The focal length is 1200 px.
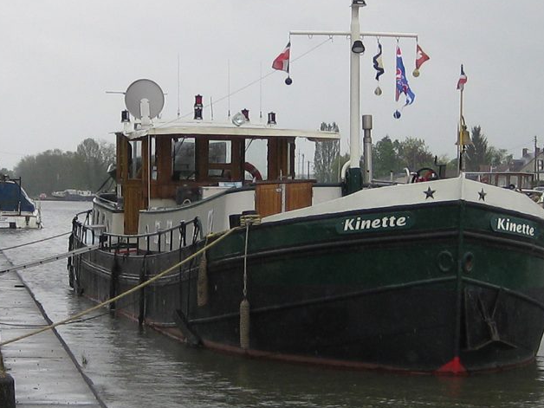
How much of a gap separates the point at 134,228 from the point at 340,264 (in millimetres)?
8047

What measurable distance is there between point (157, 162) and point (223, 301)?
3971 mm

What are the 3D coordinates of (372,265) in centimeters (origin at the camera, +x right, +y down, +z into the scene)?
(110, 67, 1314)

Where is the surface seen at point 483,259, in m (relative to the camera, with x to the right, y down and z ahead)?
(2.31, 0.60, 13.15)

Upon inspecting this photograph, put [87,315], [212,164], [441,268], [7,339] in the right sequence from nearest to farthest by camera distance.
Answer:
[441,268]
[7,339]
[212,164]
[87,315]

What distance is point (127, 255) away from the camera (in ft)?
65.5

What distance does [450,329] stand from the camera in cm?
1319

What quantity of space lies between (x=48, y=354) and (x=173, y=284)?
146 inches

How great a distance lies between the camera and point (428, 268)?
510 inches

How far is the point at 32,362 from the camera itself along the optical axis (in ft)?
42.2

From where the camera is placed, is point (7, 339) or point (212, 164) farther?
point (212, 164)

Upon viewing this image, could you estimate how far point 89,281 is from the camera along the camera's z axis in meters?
24.9

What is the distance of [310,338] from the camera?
13923 millimetres

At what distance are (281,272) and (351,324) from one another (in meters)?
0.99

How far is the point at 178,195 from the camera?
1793 centimetres

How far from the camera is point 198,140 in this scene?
18.1 meters

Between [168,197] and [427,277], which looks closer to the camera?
[427,277]

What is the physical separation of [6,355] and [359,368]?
3.99m

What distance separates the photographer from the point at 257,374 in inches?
552

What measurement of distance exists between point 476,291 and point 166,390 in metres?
3.56

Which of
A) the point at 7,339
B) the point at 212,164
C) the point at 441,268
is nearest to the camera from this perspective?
the point at 441,268

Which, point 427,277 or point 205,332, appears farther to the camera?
point 205,332

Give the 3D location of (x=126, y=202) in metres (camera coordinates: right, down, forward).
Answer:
(-2.48, -0.03, 20.60)
